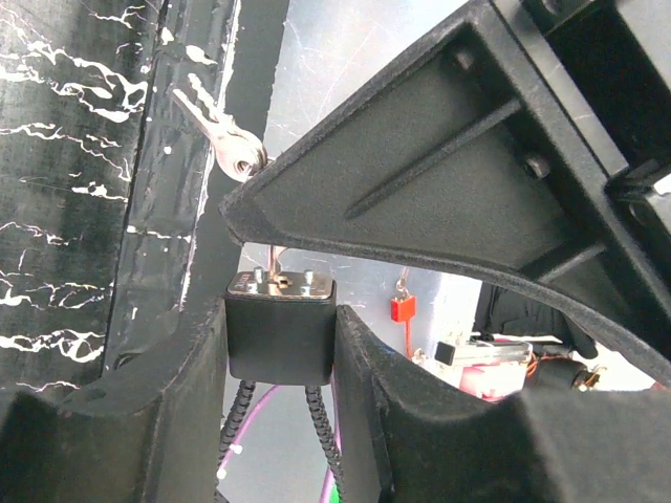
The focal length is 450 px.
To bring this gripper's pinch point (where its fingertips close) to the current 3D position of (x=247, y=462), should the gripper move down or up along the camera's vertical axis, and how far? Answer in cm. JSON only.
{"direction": "down", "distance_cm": 22.1}

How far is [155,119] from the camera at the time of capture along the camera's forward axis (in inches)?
15.03

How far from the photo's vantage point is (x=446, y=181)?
0.383 ft

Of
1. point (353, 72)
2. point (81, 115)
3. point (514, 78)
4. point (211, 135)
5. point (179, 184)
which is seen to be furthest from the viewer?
point (353, 72)

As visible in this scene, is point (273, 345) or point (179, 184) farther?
point (179, 184)

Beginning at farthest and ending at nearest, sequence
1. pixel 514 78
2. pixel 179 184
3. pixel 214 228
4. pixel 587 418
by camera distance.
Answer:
pixel 214 228 > pixel 179 184 > pixel 514 78 > pixel 587 418

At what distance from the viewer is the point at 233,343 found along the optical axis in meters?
0.133

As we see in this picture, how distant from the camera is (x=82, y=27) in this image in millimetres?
331

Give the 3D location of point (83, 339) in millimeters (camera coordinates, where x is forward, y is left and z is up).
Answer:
(364, 215, -75)

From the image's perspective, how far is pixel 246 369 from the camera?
136 mm

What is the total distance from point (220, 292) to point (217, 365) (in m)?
0.349

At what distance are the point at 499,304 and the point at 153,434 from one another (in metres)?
0.962

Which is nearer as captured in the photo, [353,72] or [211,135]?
[211,135]

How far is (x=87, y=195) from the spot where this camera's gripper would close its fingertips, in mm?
281

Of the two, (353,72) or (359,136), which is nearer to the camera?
(359,136)

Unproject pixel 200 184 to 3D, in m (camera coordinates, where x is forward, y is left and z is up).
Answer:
(0.418, 0.127, 0.063)

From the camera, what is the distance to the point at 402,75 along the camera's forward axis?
0.108 m

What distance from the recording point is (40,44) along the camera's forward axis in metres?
0.313

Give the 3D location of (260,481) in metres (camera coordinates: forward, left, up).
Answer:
(0.521, 0.088, -0.270)

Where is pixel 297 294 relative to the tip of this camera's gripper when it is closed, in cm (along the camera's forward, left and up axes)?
(-1.8, -0.7, 0.7)

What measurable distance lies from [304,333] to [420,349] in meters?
0.594

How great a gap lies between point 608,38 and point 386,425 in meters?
0.086

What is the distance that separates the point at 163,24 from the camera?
1.228 ft

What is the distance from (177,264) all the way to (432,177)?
0.345m

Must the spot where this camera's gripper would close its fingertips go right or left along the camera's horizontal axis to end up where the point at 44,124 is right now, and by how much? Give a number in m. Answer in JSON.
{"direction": "left", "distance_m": 0.203}

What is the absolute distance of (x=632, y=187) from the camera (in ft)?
0.314

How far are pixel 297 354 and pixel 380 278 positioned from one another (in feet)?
1.581
